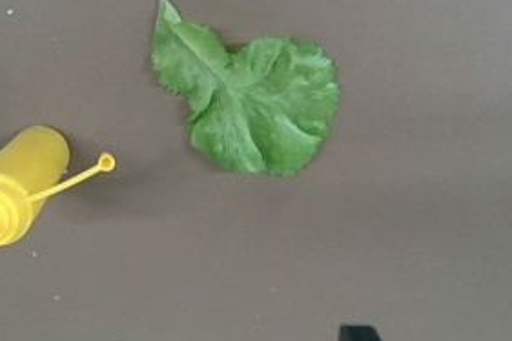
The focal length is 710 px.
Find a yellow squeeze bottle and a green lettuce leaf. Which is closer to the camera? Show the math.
Yellow squeeze bottle: pixel (4, 196), depth ≈ 42.3 cm
Green lettuce leaf: pixel (263, 99), depth ≈ 55.7 cm
Comparison: 42.3 < 55.7
Answer: yellow squeeze bottle
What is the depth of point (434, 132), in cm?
57.0
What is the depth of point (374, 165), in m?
0.575
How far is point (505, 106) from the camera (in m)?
0.567
